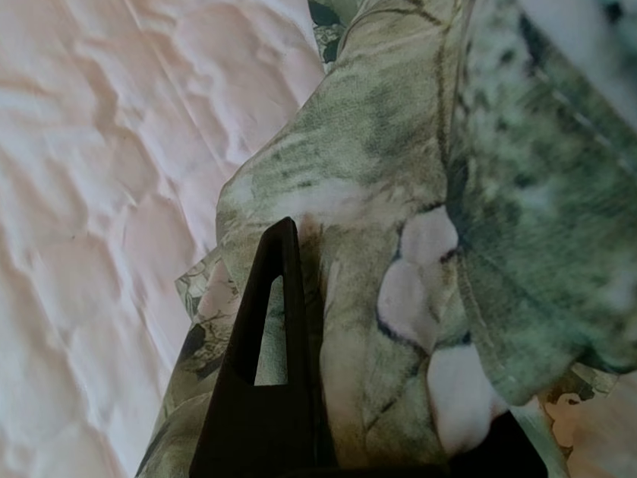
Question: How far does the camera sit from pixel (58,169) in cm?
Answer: 38.3 cm

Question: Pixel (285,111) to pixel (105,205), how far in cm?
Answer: 16.5 cm

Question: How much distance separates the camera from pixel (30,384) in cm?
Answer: 35.8 cm

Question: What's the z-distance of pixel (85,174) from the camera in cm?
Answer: 38.5 cm

